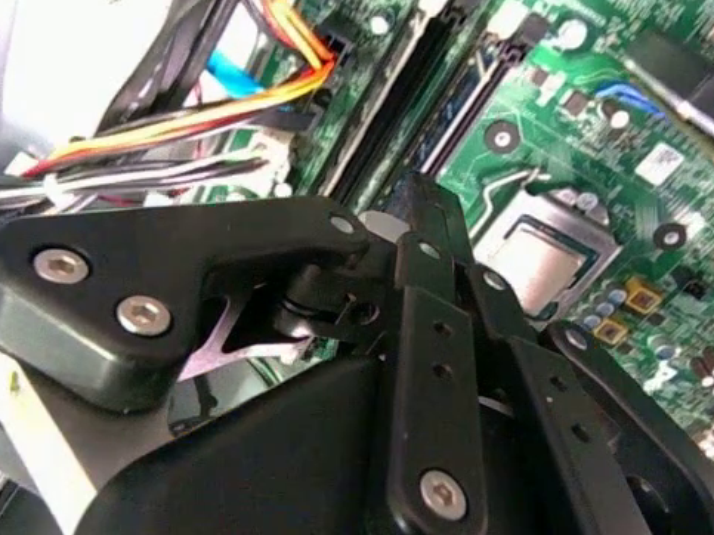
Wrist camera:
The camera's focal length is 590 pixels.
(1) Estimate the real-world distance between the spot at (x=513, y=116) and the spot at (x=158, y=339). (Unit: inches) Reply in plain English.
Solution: Taking depth into account, the spot at (x=513, y=116) and the spot at (x=158, y=339) are 6.0 in apart.
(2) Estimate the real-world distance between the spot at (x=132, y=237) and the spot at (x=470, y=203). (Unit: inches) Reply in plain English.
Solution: Taking depth into account, the spot at (x=132, y=237) and the spot at (x=470, y=203) are 5.7 in apart.
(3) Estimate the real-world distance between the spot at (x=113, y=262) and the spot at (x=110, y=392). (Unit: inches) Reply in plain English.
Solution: Taking depth into account, the spot at (x=113, y=262) and the spot at (x=110, y=392) are 0.7 in apart.
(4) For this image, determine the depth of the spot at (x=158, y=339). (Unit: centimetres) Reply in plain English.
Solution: The spot at (x=158, y=339) has a depth from the camera of 7.4 cm.
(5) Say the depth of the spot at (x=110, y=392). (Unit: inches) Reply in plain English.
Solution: The spot at (x=110, y=392) sits 2.8 in from the camera.
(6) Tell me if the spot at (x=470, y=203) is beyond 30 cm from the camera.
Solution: No.
